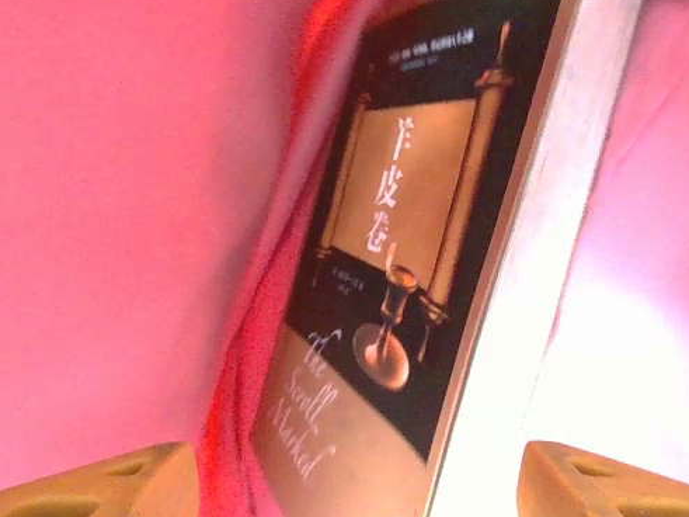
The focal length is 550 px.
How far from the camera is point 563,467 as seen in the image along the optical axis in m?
0.079

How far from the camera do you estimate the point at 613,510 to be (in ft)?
0.221

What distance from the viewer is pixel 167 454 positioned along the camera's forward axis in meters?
0.085

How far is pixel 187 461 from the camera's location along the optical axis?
0.298 feet

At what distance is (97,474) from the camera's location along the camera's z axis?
7.9 cm
